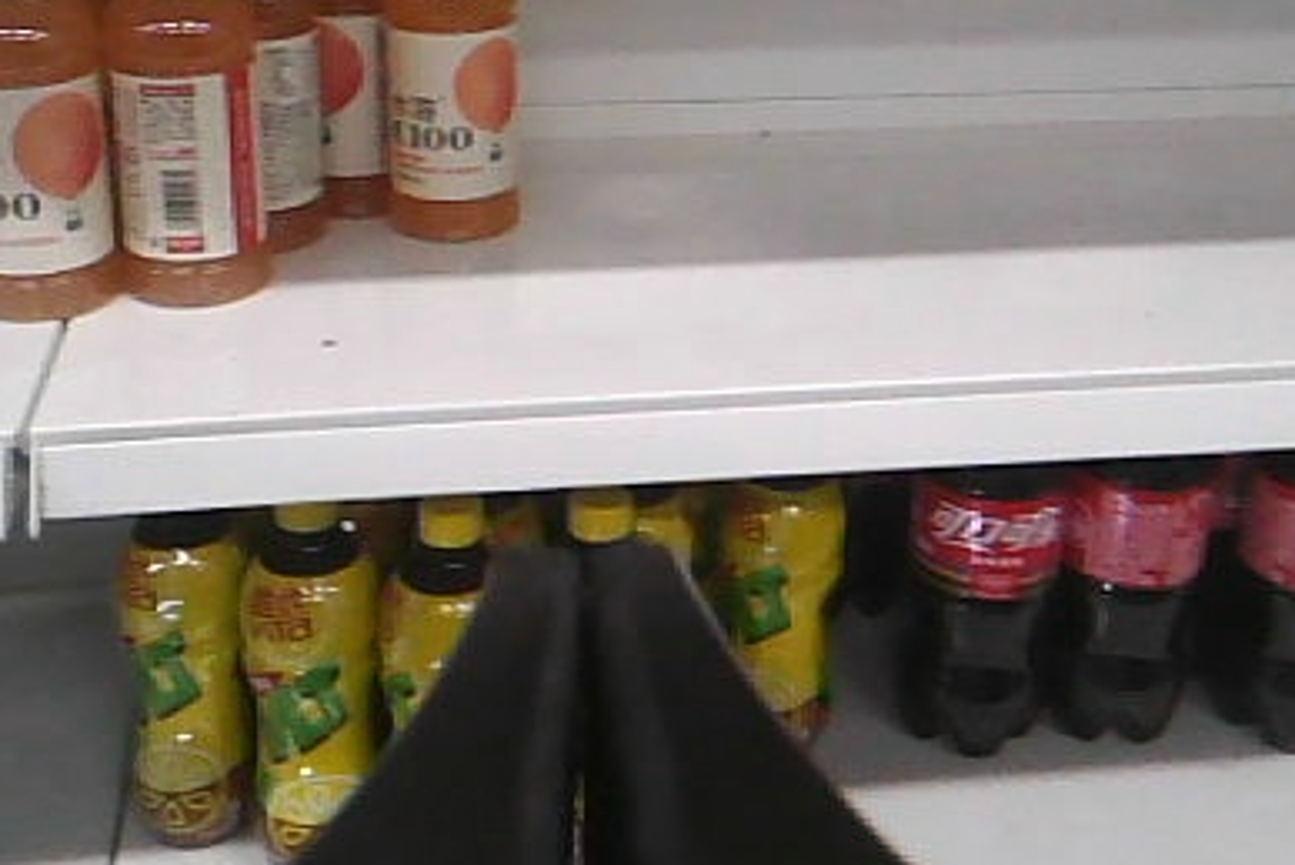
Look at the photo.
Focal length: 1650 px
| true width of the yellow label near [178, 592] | 4.9 centimeters |
